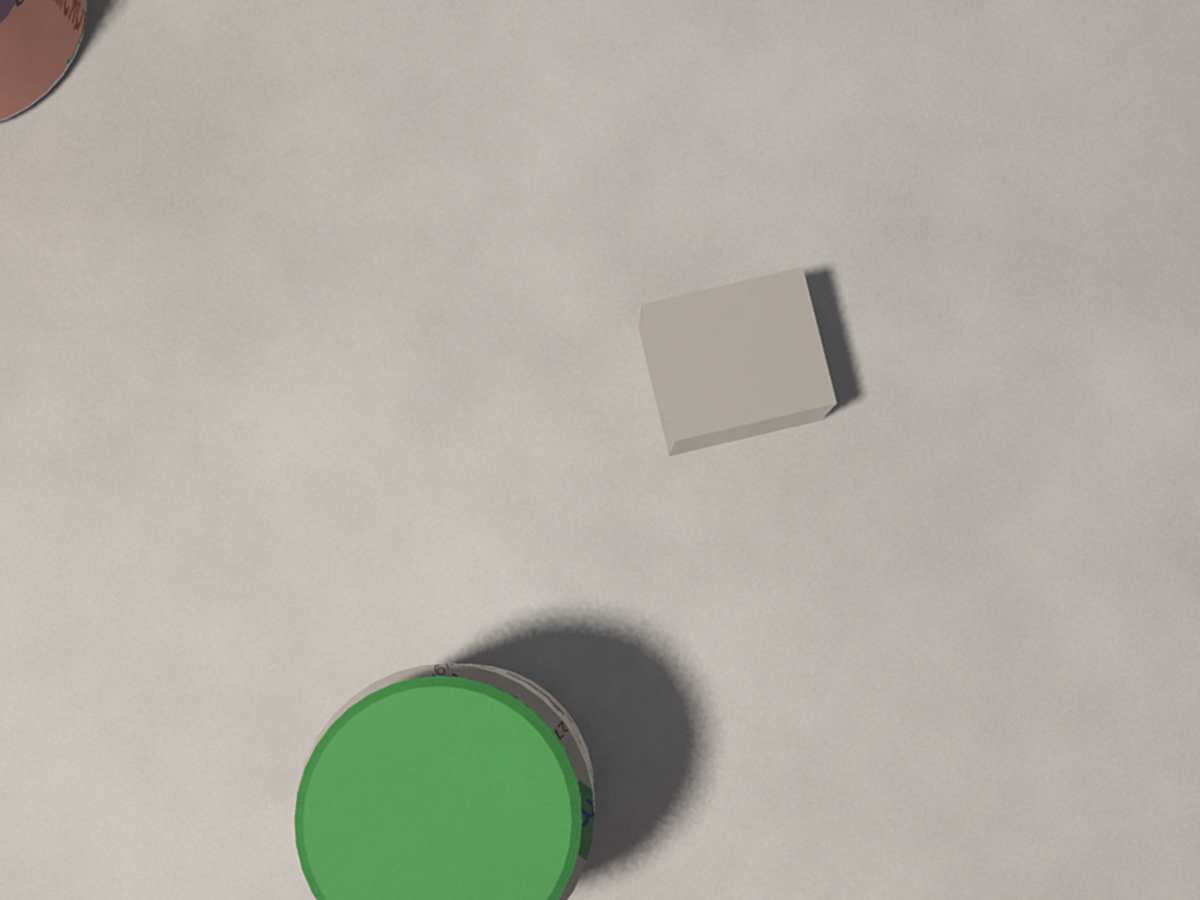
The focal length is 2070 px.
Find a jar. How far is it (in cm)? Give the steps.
Pixel: (446, 791)
Edges: (299, 782), (593, 782)
Span in pixels = 593 - 299 = 294 px
Actual span ≈ 6.0 cm
Depth = focal length × actual span / span in pixels = 2070 × 6.0 / 294 = 42.2 cm
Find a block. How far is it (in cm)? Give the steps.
Pixel: (736, 361)
Edges: (651, 381), (820, 341)
Span in pixels = √((820 - 651)² + (381 - 341)²) = 174 px
Actual span ≈ 4.0 cm
Depth = focal length × actual span / span in pixels = 2070 × 4.0 / 174 = 47.6 cm
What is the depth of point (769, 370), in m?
0.482
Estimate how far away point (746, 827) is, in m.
0.505
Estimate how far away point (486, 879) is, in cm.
39.7
